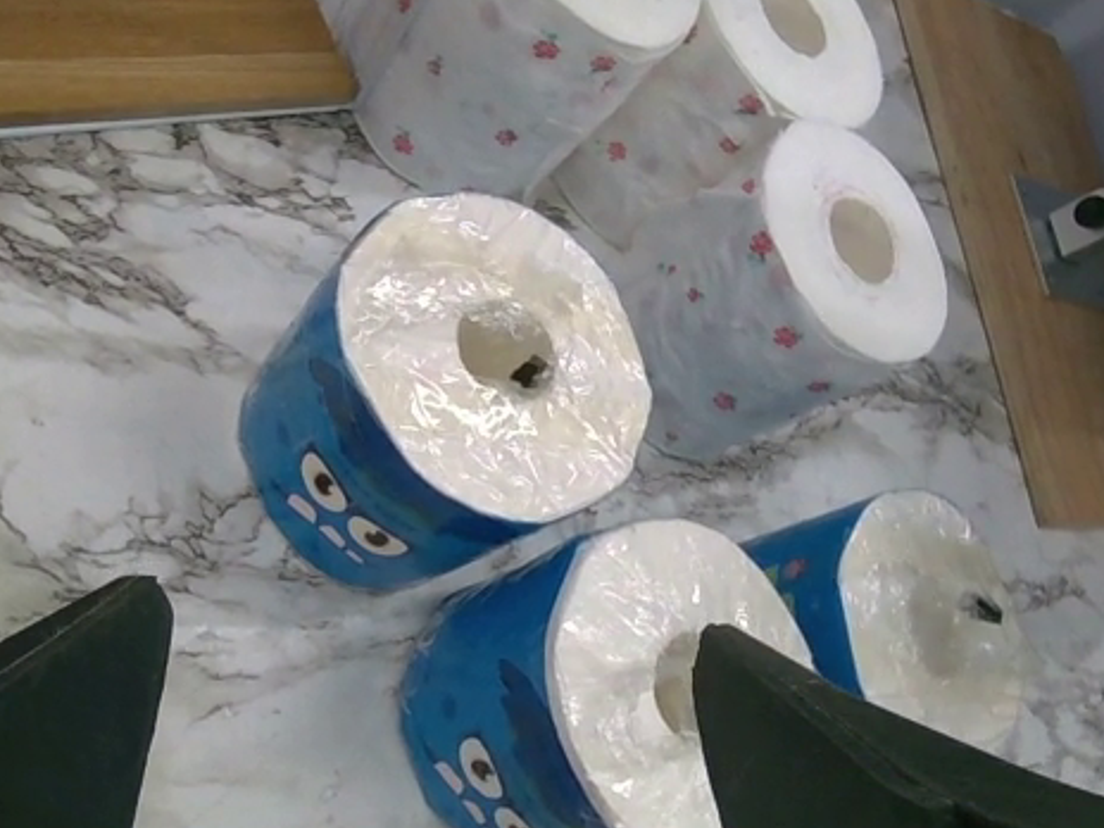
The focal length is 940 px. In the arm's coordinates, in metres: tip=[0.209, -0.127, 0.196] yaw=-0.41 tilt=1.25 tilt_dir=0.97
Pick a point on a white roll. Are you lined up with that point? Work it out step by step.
White roll: at (524, 46)
Spot straight below the gripper: (154, 748)
Gap right in the image ≈ 0.087 m
Gap up in the image ≈ 0.249 m
Image right, in the arm's axes = (cos(yaw), sin(yaw)) = (cos(-0.41), sin(-0.41)) = (0.917, -0.399)
Image up, in the arm's axes = (-sin(yaw), cos(yaw)) = (0.399, 0.917)
Move = gap right · image right + gap up · image up = 0.087 · (0.917, -0.399) + 0.249 · (0.399, 0.917) = (0.179, 0.194) m
New position = tip + move = (0.209, -0.127) + (0.179, 0.194) = (0.388, 0.067) m
Length of the move = √(0.179² + 0.194²) = 0.264 m
Lined up (within 0.02 m)? 0.264 ≥ 0.02, so no
